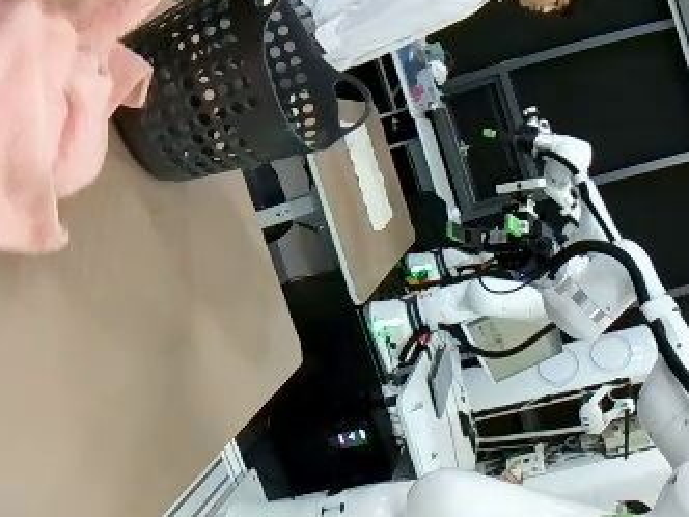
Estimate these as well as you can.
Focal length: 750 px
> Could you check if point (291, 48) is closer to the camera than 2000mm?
yes
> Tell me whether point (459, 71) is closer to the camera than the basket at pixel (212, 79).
no
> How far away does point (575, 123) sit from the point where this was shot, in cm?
about 424.5cm
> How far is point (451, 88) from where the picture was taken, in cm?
about 438.0cm
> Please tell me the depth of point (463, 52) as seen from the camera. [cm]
about 429.3cm
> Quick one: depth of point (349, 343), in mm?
about 2084mm
